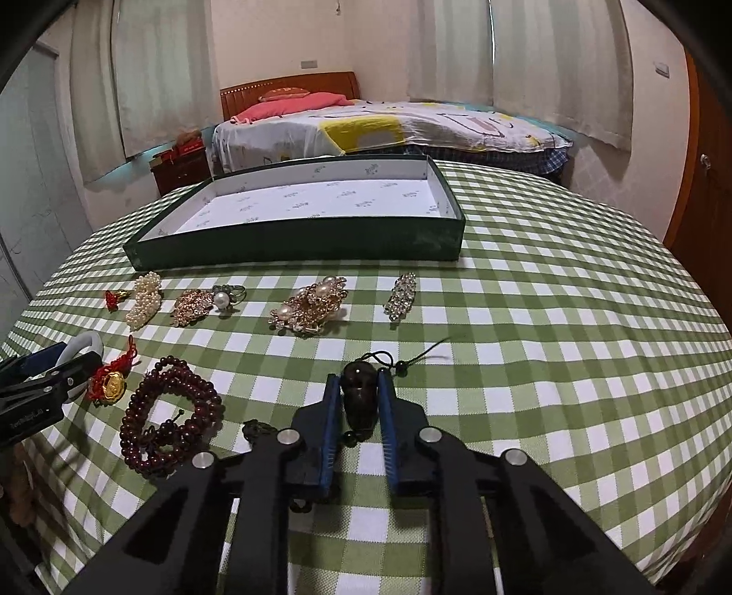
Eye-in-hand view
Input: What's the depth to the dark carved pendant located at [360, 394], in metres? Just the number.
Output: 0.111
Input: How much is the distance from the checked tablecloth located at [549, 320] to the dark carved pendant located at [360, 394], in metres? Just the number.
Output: 0.129
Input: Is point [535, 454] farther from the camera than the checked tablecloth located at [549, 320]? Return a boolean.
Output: False
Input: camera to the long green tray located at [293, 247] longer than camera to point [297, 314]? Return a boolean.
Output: True
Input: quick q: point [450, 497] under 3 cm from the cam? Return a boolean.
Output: False
